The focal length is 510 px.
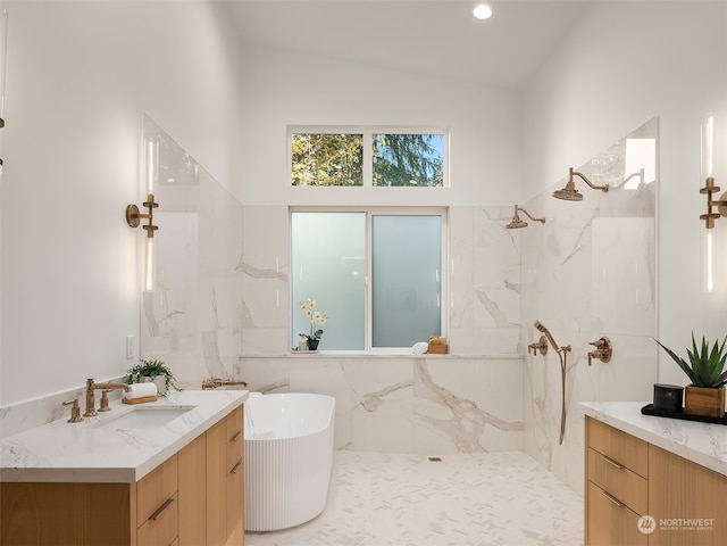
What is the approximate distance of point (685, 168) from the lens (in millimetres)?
2266

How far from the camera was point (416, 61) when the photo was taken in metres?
4.29

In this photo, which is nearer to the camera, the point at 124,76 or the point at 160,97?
the point at 124,76

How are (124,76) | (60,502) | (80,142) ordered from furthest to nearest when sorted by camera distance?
1. (124,76)
2. (80,142)
3. (60,502)

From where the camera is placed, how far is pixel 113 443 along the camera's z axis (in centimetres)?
140

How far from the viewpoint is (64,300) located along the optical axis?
1.80 metres

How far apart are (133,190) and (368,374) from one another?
2.62 m

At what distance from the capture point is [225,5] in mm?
3809

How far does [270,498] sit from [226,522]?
73 centimetres

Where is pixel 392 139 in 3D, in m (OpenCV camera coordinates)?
(0.27, -1.23, 4.66)

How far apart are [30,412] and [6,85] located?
0.99m

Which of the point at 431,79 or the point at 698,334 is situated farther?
the point at 431,79

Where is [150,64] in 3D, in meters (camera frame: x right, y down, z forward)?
(-1.06, -1.04, 2.53)

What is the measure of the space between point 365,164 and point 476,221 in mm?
1116

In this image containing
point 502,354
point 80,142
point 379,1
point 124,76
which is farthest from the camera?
point 502,354

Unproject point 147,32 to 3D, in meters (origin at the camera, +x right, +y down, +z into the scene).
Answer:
(-1.06, -1.18, 2.48)

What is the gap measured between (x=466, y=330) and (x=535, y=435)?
39.4 inches

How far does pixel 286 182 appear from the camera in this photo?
4.48 meters

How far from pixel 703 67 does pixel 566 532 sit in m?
2.43

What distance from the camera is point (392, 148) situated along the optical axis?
464 cm

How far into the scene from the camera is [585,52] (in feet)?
10.9

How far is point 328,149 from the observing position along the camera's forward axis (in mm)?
4590

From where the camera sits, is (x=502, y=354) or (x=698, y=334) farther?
(x=502, y=354)
